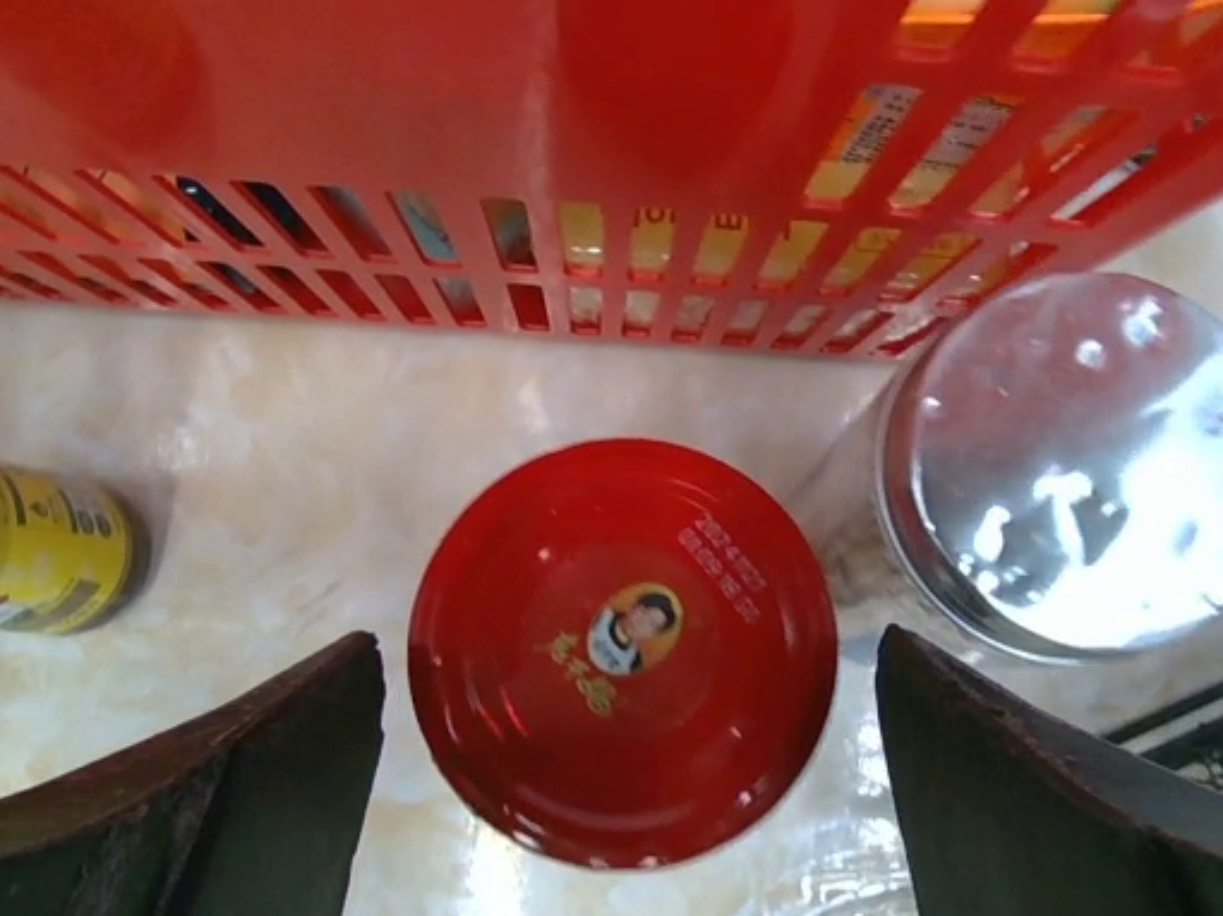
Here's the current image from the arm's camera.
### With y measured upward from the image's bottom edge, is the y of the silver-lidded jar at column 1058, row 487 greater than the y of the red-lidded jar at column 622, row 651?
Yes.

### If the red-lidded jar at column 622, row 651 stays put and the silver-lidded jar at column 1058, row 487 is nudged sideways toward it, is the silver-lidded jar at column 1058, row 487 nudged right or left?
Left.

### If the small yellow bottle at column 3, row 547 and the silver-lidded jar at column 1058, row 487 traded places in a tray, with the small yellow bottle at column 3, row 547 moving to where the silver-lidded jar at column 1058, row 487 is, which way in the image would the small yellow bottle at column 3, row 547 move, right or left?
Right.

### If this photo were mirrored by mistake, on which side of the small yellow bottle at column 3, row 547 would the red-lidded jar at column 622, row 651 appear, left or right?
Left.

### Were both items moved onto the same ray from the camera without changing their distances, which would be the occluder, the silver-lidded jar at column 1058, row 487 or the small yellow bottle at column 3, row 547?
The silver-lidded jar.

